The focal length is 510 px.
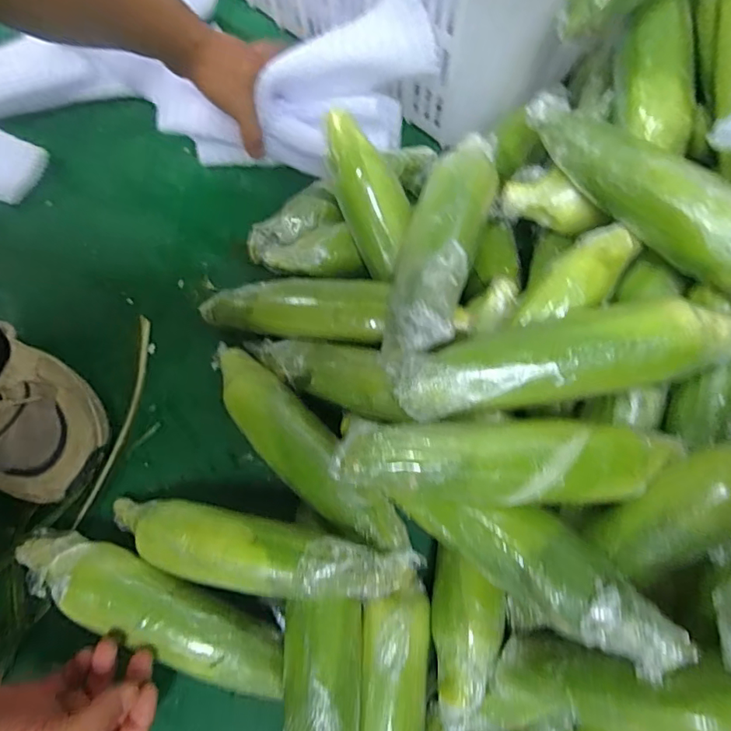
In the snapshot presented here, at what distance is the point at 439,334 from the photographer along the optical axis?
358mm

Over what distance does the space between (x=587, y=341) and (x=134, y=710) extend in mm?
384

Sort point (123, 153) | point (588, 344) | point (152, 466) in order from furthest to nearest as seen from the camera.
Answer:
point (123, 153)
point (152, 466)
point (588, 344)

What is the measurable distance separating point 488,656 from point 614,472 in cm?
16.6

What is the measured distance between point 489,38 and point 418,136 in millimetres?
150

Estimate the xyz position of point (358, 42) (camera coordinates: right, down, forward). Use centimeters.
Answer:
(-0.6, -30.4, 48.1)

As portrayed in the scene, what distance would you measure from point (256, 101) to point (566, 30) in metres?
0.291

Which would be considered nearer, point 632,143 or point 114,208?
point 632,143

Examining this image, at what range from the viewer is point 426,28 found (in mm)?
467

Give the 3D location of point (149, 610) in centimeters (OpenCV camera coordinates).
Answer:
(-15.8, 17.9, 37.4)

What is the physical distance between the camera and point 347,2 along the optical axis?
1.755 ft

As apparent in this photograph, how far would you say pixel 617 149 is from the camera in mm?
371

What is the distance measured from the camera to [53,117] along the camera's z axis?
0.602 meters

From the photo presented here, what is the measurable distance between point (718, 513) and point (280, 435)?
30.5cm

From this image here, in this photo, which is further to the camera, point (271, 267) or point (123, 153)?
point (123, 153)

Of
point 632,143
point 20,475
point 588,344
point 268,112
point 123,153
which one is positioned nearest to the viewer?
point 588,344

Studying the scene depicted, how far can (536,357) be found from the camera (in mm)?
320

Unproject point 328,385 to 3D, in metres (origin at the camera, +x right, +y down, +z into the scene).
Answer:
(-0.031, 0.016, 0.425)

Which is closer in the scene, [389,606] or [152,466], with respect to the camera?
[389,606]

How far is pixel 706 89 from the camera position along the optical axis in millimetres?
439

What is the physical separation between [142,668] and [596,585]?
0.305 meters

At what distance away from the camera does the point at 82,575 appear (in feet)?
1.260

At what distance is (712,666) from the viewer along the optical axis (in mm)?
287
